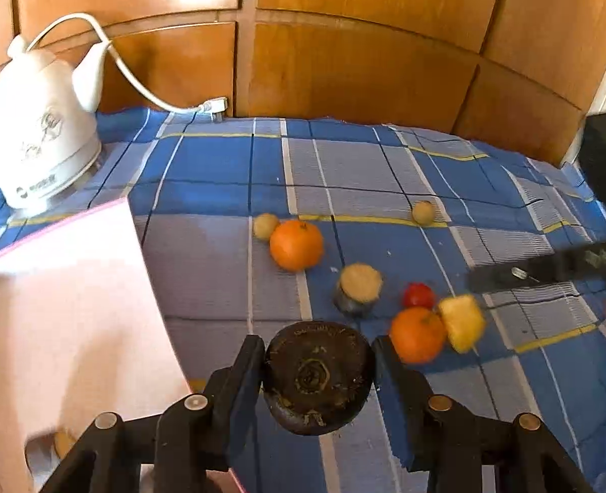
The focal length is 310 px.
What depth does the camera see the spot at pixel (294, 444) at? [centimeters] 15.4 cm
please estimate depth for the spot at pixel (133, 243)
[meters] 0.203 m
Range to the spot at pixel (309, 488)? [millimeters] 136 mm
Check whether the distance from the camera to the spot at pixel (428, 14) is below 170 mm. Nope
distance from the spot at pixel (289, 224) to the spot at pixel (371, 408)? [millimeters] 145 mm
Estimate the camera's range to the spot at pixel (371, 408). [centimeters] 17.5 cm
